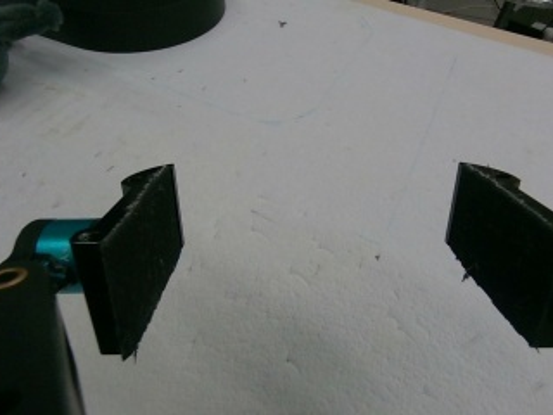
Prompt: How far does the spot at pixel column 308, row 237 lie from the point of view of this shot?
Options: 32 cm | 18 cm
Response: 18 cm

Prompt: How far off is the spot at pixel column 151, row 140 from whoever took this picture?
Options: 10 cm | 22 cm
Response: 22 cm

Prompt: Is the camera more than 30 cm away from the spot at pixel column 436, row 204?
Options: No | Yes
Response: No

